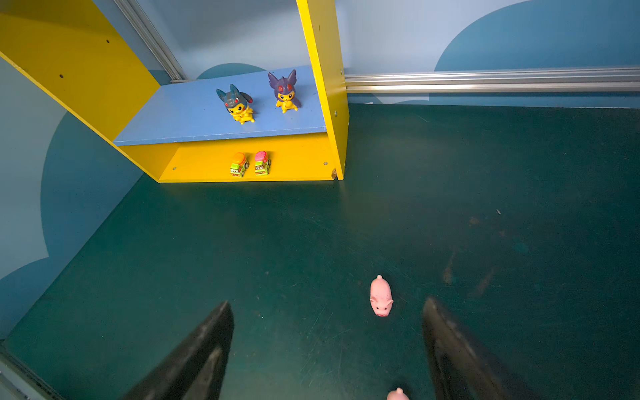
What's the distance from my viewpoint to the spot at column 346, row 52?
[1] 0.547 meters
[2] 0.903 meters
1
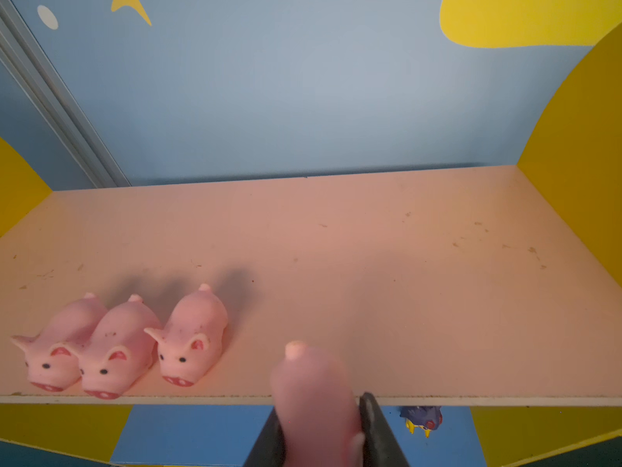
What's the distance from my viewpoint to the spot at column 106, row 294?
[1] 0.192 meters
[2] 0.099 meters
1
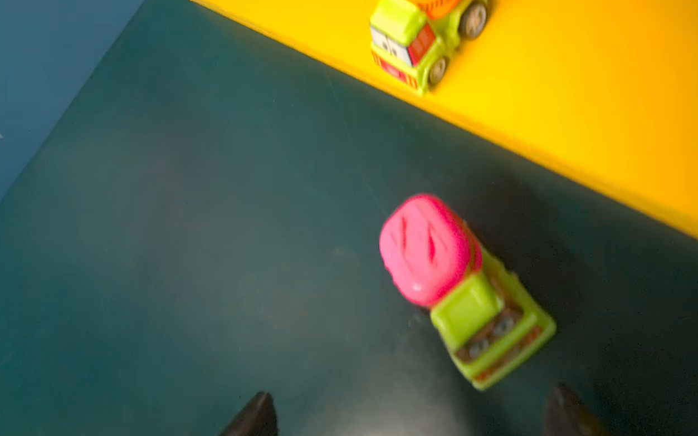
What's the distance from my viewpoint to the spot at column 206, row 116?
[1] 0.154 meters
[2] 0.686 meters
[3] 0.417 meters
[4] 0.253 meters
4
